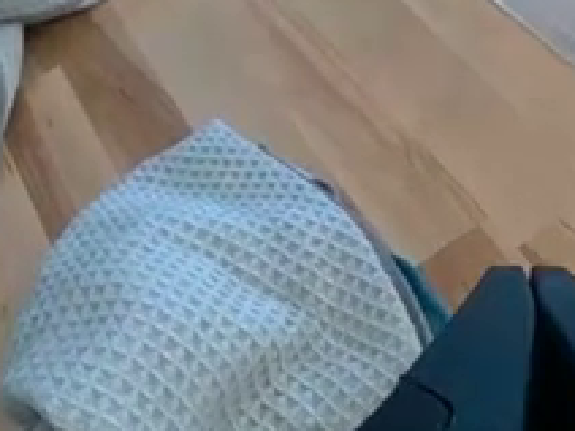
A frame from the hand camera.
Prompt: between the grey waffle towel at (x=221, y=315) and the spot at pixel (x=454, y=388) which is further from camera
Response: grey waffle towel at (x=221, y=315)

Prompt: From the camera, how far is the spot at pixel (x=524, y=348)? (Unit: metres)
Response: 0.080

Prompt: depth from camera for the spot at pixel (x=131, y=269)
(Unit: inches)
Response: 13.2

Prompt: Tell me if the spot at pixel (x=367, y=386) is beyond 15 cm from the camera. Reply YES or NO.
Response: YES

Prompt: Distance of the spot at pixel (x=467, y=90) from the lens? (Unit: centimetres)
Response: 43.9

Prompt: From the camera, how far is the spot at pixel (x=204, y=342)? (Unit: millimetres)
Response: 317

